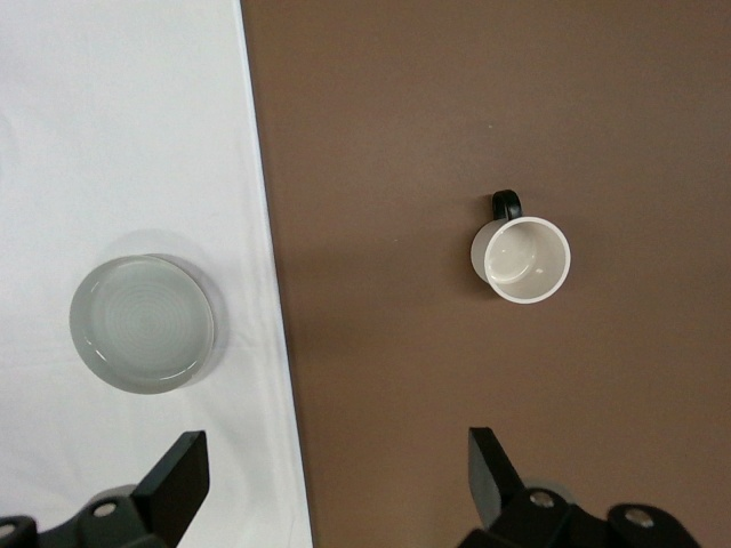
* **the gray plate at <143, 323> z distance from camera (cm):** 57.5
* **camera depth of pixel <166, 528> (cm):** 11.8
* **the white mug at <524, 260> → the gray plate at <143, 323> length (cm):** 49.9
